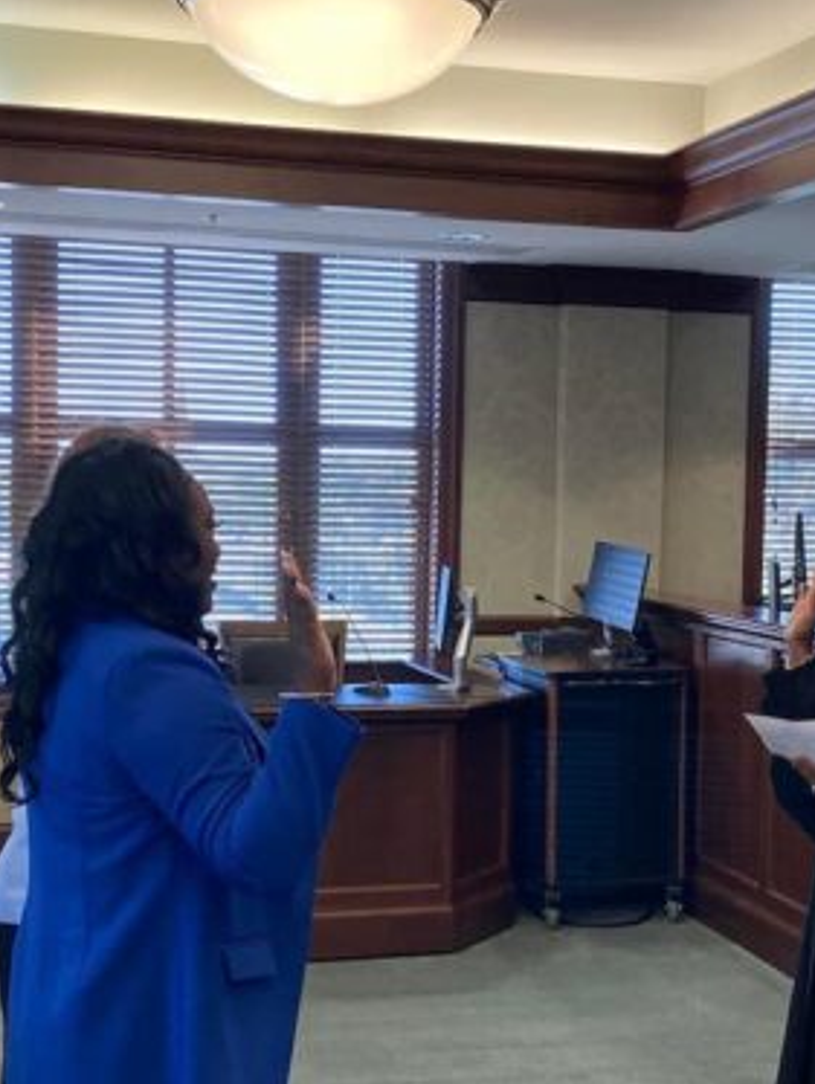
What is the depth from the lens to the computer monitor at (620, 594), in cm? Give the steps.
Edge pixels: (624, 544), (603, 633)
Real span parallel to the image plane ≈ 33.9 cm
Span in the image = √((624 − 603)² + (633 − 544)²) = 91 px
Focal length ≈ 1760 px
Depth = focal length × real span / span in the image = 1760 × 33.9 / 91 = 655.6 cm
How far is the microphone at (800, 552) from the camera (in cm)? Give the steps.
Edge pixels: (800, 512), (799, 593)
Real span parallel to the image plane ≈ 28.7 cm
Span in the image = √((800 − 799)² + (593 − 512)²) = 81 px
Depth = focal length × real span / span in the image = 1760 × 28.7 / 81 = 623.6 cm
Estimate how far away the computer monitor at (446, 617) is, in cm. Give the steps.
Edge pixels: (447, 563), (441, 670)
Real span parallel to the image plane ≈ 38.0 cm
Span in the image = √((447 − 441)² + (670 − 563)²) = 107 px
Depth = focal length × real span / span in the image = 1760 × 38.0 / 107 = 625.0 cm
